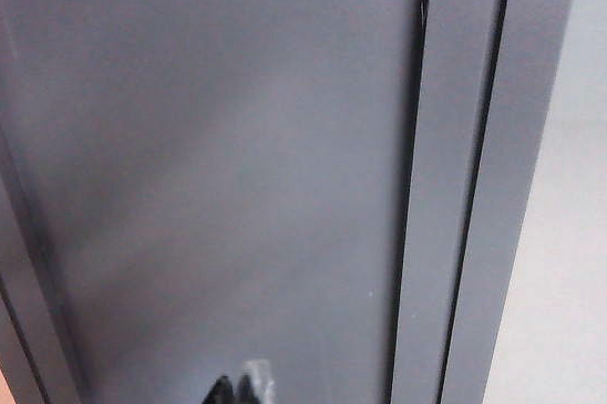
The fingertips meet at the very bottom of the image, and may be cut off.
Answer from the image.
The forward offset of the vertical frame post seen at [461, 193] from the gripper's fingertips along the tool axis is 158 millimeters.
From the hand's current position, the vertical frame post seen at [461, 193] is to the right.
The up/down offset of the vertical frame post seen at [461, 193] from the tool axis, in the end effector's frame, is 54 millimeters down.
